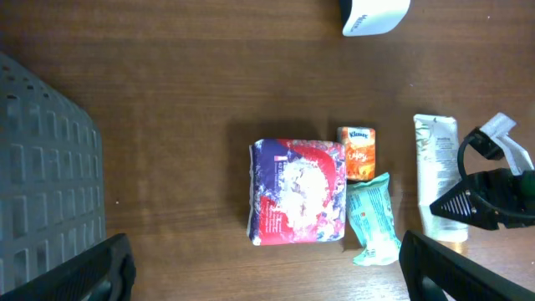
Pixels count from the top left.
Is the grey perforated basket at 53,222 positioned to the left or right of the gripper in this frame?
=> Left.
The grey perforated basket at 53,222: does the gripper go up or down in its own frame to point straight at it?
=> Down.
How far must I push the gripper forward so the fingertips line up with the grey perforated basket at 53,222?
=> 4.4in.
